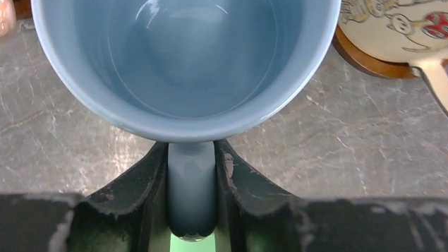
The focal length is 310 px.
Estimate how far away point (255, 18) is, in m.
0.145
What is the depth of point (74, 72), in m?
0.092
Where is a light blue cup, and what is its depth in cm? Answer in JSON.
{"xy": [186, 14], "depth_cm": 15.7}
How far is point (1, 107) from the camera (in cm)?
22.4
